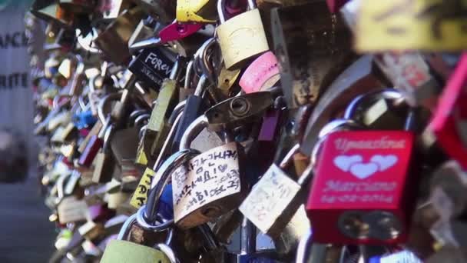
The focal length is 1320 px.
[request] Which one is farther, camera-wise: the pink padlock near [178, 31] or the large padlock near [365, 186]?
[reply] The pink padlock, it's more distant.
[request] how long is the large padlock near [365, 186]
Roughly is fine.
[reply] Roughly 0.06 metres at its longest.
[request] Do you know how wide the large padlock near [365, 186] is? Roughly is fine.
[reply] About 0.04 metres, judging by the image.
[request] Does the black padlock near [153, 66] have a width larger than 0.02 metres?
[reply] yes
